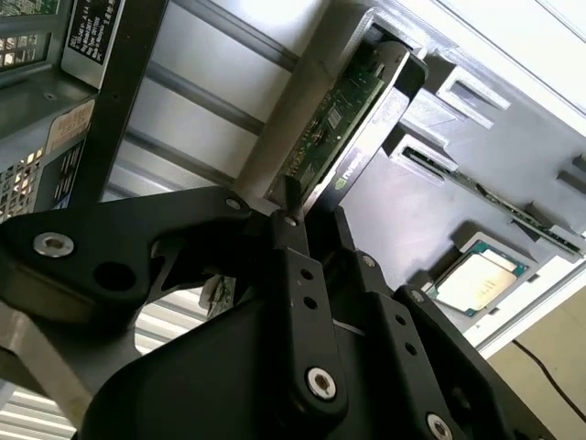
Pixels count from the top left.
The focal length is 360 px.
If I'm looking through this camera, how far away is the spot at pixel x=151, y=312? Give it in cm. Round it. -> 28 cm.
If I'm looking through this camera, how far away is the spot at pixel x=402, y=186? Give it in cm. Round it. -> 22 cm.
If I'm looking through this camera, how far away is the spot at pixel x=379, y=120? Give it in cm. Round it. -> 12 cm.
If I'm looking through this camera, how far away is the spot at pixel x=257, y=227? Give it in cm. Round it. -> 12 cm.
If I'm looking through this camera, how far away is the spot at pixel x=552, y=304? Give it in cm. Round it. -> 28 cm.
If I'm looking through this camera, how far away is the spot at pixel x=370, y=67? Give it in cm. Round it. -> 13 cm.
